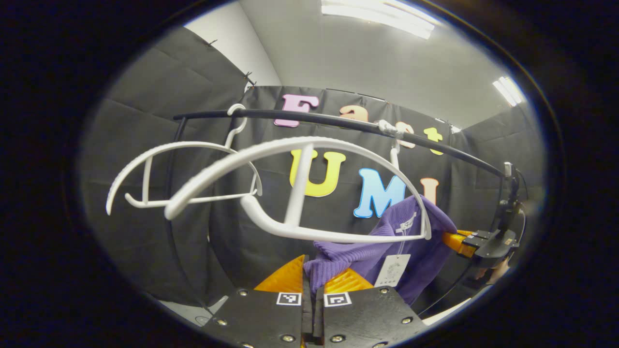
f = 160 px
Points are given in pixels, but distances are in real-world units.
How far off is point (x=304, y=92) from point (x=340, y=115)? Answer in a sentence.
I get 380 millimetres.
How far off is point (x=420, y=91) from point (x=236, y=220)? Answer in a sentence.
I get 3231 millimetres.
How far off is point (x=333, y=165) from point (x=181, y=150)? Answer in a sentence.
I get 903 millimetres.
